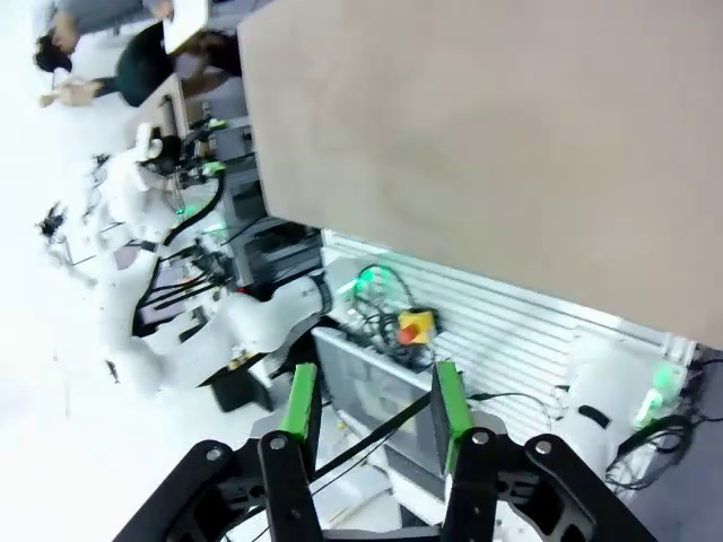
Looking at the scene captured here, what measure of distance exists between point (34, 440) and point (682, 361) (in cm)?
476.9

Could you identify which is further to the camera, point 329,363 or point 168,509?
point 329,363

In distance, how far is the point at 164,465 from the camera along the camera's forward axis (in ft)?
10.270

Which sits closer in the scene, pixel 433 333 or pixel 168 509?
pixel 168 509

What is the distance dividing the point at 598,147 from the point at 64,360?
4962 millimetres

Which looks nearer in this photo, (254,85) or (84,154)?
(254,85)

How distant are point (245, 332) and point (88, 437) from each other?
3509 millimetres

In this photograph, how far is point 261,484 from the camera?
95 millimetres

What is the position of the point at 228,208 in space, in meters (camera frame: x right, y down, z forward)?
(-0.685, -0.354, 1.993)

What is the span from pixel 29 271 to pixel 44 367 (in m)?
1.087

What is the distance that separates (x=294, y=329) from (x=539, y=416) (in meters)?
0.657

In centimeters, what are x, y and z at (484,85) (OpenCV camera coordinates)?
(17.5, -28.1, 53.5)

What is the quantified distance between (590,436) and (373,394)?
2.794ft

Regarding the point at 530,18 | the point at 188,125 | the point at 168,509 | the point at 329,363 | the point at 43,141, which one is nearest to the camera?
the point at 168,509

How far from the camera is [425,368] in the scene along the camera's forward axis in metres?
1.121

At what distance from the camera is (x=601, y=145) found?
43.8cm

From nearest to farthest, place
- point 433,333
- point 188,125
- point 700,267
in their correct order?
point 700,267 → point 433,333 → point 188,125

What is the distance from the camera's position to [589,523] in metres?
0.067

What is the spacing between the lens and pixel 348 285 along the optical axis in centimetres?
115.4

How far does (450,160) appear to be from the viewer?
641 mm

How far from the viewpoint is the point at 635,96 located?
1.235ft

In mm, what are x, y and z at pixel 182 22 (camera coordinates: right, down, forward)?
(-714, -1008, 1282)

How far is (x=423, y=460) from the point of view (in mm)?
1225
